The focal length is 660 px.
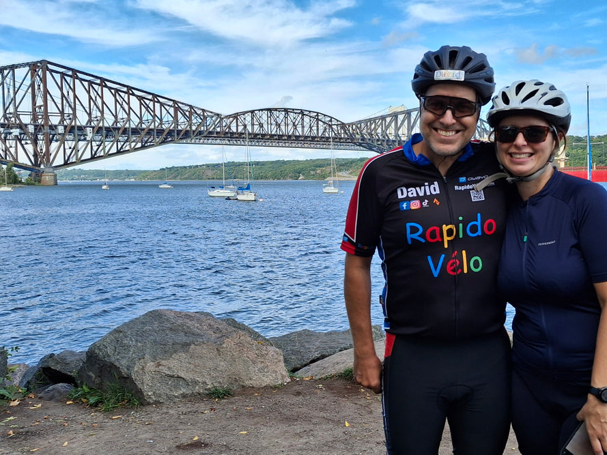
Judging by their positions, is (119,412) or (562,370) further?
(119,412)

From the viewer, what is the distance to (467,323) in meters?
2.31

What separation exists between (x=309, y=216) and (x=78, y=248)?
22090 mm

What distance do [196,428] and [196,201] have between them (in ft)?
236

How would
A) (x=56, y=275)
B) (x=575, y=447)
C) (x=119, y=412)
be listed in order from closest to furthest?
(x=575, y=447) < (x=119, y=412) < (x=56, y=275)

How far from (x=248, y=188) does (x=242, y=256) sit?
52.8 m

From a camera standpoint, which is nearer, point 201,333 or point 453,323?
point 453,323

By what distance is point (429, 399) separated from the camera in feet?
7.70

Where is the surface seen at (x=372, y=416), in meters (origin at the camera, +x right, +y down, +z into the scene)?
(0.53, 1.45, 5.04)

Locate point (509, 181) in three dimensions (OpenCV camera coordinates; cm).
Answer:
(74, -16, 231)

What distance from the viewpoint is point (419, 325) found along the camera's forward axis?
7.77 ft

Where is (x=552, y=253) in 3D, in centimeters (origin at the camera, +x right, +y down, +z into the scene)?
(81, 8, 210)

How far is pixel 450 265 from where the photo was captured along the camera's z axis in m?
2.31

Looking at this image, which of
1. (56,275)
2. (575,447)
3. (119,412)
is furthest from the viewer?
(56,275)

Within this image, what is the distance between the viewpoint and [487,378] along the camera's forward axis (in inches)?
91.1

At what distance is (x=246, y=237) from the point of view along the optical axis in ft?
105

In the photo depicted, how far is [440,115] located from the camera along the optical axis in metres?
2.36

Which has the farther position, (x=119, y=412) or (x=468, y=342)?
(x=119, y=412)

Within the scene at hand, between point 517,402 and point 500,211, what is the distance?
672 mm

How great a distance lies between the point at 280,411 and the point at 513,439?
1790 mm

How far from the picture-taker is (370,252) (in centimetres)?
252

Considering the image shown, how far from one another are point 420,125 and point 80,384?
15.0 ft

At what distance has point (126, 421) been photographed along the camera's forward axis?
5126mm
